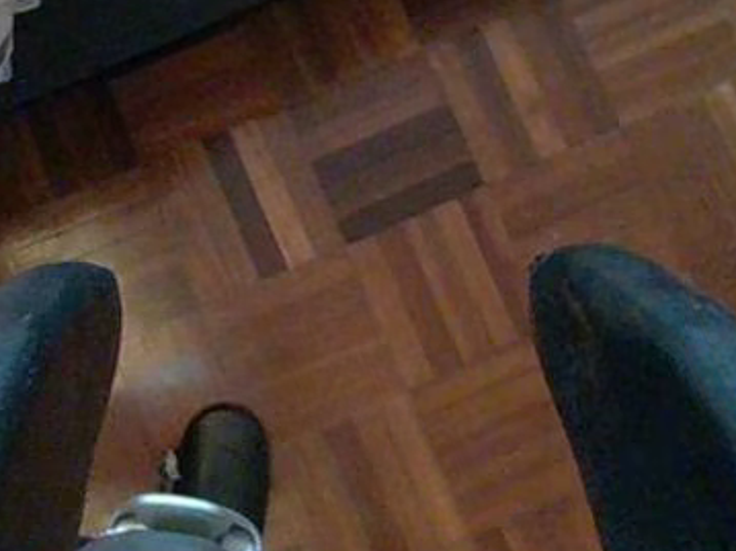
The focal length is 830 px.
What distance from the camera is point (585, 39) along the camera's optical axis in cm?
71.7

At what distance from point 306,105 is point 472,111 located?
14.2 cm

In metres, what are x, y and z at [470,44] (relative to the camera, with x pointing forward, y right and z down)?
(0.704, 0.086, -0.199)

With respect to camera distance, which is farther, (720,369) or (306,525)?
(306,525)

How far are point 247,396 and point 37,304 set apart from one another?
0.603 m

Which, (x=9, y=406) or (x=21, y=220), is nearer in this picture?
(x=9, y=406)

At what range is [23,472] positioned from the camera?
6.6 centimetres

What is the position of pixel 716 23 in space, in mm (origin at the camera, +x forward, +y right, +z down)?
(733, 302, -221)

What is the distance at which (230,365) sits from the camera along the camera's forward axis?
670 mm

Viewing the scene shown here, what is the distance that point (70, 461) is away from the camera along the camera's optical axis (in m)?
0.082

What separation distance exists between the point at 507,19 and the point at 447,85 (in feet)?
0.257

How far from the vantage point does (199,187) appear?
673 millimetres

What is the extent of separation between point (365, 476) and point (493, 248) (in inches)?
8.50

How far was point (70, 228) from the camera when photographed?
2.162 ft

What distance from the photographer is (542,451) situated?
0.698 meters

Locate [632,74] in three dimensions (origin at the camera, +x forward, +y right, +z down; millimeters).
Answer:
(721, 226, -174)

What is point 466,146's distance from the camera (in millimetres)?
701

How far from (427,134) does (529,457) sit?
0.926 feet

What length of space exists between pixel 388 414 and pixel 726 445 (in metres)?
0.625

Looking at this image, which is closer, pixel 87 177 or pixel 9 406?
pixel 9 406

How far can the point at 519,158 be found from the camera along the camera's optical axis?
706mm
